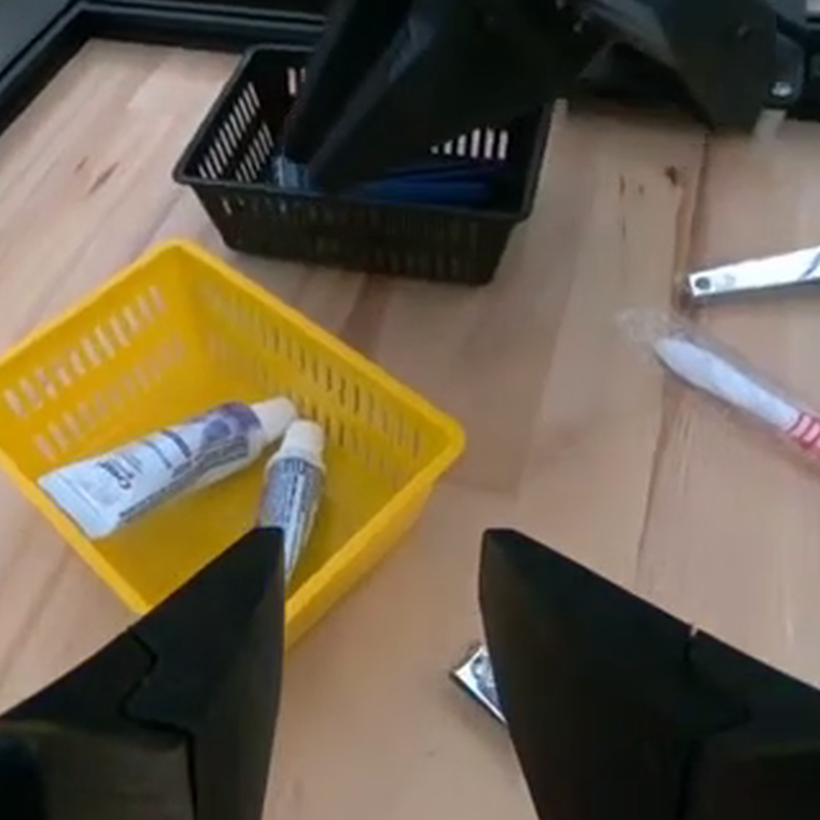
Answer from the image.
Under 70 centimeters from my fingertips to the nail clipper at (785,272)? yes
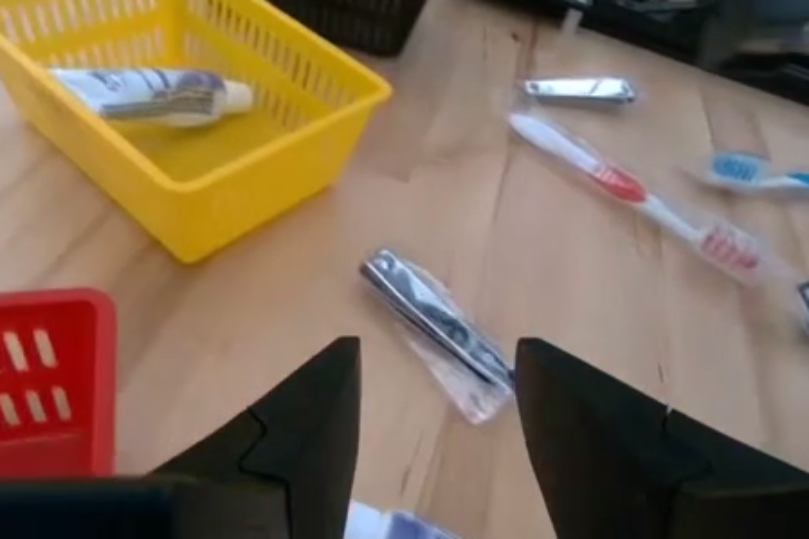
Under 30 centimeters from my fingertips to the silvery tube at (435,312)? yes
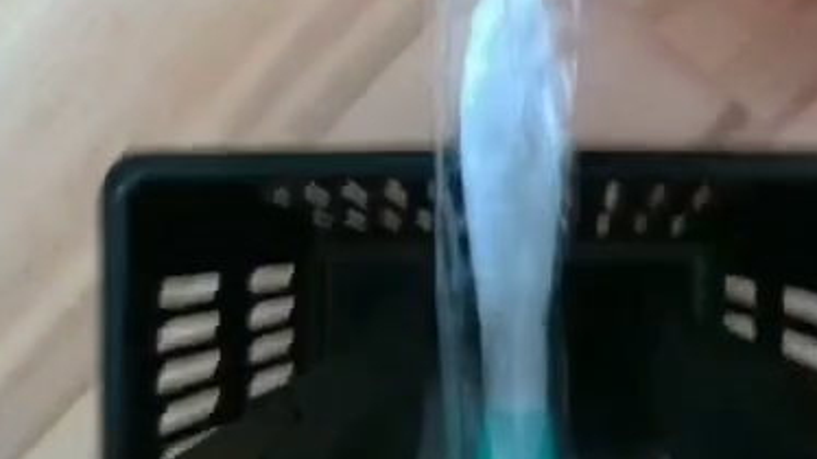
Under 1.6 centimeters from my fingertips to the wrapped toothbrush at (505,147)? no
